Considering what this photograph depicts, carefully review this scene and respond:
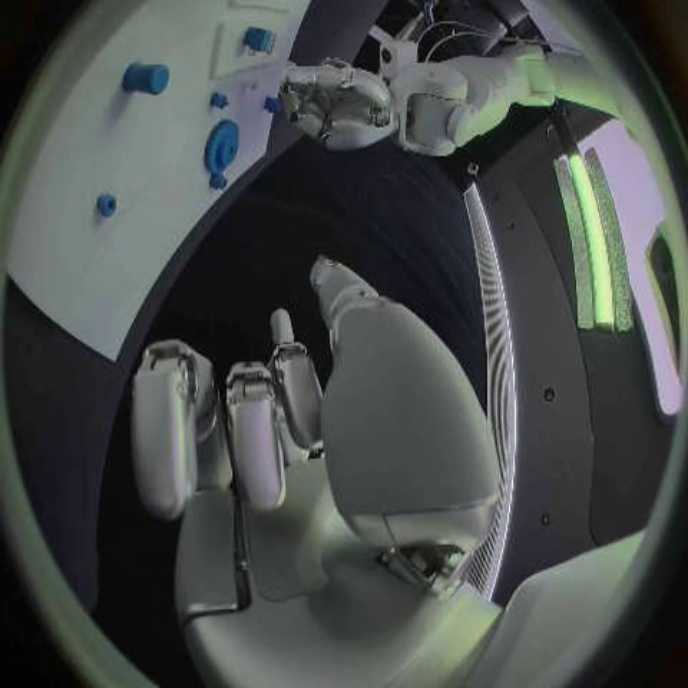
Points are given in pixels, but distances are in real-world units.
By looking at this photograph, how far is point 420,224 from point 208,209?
4.454ft

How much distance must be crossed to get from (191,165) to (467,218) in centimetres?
259.8

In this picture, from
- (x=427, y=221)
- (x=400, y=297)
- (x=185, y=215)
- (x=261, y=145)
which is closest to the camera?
(x=185, y=215)

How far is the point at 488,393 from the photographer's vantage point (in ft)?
3.873

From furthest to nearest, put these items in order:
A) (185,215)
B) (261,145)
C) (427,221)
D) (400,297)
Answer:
(427,221) > (400,297) > (261,145) > (185,215)

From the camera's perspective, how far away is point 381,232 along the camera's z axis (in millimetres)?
985

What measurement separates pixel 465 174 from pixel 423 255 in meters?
1.949

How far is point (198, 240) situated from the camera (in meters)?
0.265

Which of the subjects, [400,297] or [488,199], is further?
[488,199]

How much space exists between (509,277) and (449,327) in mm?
883

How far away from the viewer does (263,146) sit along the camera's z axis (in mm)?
288

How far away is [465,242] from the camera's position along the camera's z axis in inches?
60.94

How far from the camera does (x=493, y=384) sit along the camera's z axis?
1165 mm

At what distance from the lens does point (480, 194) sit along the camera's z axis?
1.747m

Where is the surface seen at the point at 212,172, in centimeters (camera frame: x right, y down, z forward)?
(-17.2, -18.9, 19.1)

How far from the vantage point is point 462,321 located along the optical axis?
3.918 feet

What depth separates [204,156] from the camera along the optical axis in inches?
6.51

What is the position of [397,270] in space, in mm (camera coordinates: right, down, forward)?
(317, -320, 983)

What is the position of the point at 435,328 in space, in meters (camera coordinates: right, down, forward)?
(0.556, -0.072, 1.036)

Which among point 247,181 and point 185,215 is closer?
point 185,215

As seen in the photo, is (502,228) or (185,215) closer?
(185,215)

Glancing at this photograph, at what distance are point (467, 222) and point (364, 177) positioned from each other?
1539 mm

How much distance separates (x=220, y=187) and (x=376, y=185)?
3.774 ft
